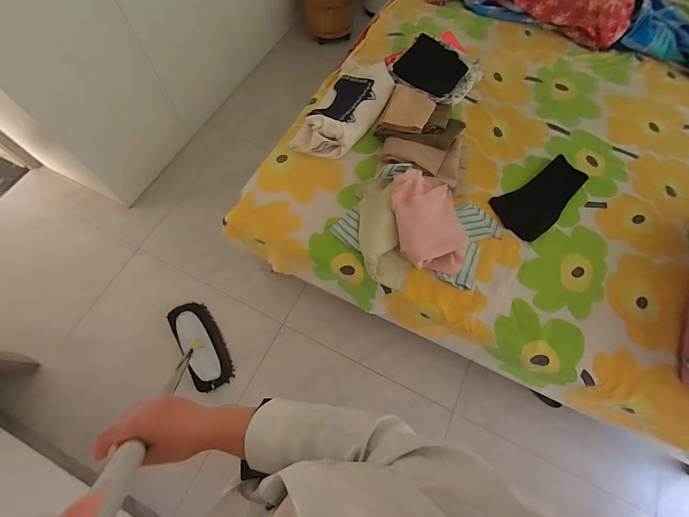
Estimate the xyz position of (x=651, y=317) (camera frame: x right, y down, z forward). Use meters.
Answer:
(0.937, 0.180, 1.004)

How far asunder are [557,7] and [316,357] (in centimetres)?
189.8

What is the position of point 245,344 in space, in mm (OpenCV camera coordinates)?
(-442, 385, 1479)

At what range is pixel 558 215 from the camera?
112.1cm

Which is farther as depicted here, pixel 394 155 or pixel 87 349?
pixel 87 349

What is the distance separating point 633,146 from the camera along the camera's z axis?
135.2 cm

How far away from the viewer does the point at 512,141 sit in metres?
1.254

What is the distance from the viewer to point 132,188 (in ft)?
5.493

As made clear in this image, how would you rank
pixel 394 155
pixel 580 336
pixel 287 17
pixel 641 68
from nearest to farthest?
pixel 580 336, pixel 394 155, pixel 641 68, pixel 287 17

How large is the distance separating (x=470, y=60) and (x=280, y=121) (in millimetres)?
1229

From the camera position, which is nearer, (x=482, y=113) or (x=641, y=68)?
(x=482, y=113)

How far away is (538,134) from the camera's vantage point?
1.220 metres

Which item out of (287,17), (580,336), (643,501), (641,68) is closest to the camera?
(580,336)

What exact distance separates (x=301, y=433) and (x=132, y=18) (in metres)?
1.930

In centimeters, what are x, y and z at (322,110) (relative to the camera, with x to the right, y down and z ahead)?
(-8.4, -55.7, 124.1)

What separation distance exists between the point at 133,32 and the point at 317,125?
1.118 metres

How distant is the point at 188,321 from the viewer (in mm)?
1426

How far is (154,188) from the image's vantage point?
172.3 centimetres

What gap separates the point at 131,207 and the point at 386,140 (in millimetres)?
1326

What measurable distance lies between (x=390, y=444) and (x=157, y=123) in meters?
1.947

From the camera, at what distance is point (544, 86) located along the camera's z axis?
4.768 feet

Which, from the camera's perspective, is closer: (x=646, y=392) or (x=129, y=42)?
(x=646, y=392)

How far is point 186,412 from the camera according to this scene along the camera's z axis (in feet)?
1.310
